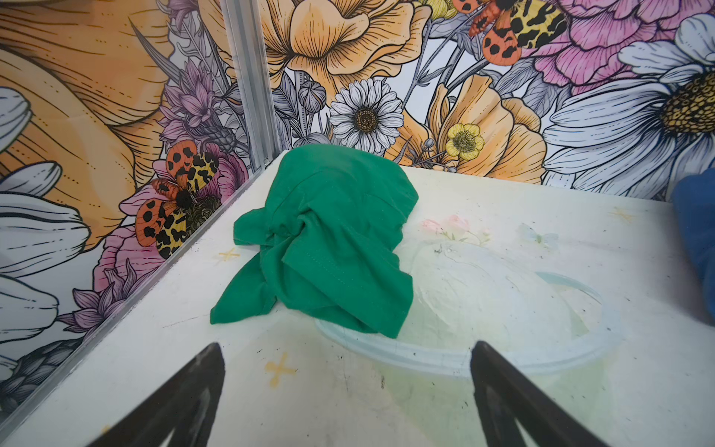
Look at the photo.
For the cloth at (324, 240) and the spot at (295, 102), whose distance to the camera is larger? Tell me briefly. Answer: My answer is the spot at (295, 102).
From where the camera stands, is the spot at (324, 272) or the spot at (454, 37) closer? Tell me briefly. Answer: The spot at (324, 272) is nearer.
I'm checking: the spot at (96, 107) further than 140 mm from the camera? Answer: yes
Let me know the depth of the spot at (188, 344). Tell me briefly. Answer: It's 207 mm away.
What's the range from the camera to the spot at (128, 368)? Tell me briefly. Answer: Approximately 193 mm.
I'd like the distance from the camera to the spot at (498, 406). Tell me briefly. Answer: 81 mm, roughly.
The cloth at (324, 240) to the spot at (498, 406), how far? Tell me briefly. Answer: Roughly 147 mm in a straight line.
